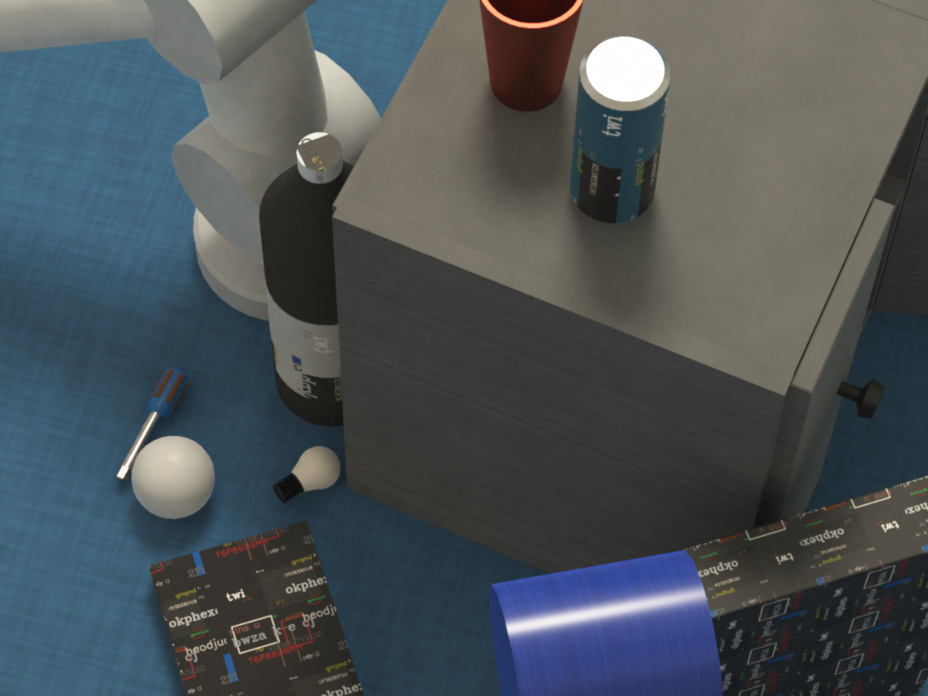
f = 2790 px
Relative to the camera, the ball at (172, 477) sits at a depth of 2.01 m.
The range from the camera to the screwdriver at (157, 411) is 2.08 m.
Of the can at (619, 128) and the bulb at (309, 473), the one farther from the camera is the bulb.
The depth offset of pixel (319, 416) relative to pixel (813, 592) is 0.33 m.
